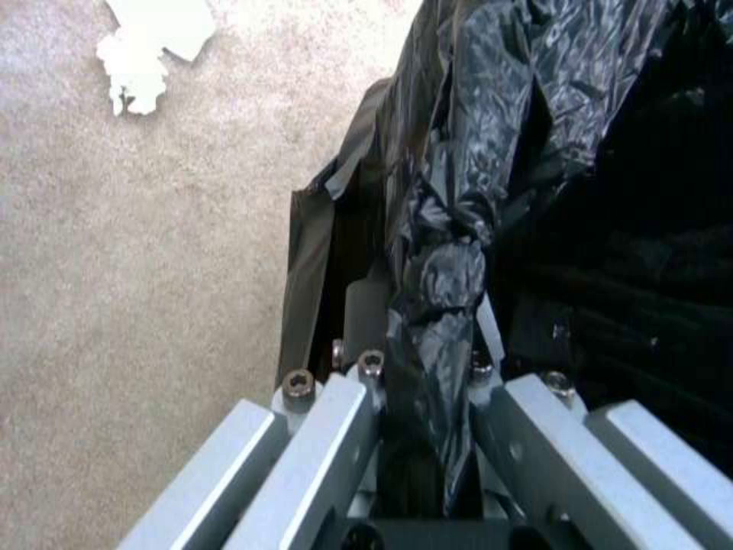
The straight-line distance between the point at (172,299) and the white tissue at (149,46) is 22.1 cm.
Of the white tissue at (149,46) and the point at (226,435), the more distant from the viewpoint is the white tissue at (149,46).
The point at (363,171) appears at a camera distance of 15.4 cm.
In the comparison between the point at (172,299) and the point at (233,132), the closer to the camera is the point at (172,299).
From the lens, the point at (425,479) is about 8.9 cm away.
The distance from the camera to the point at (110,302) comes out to 35.4 cm.
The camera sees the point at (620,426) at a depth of 7.8 cm.
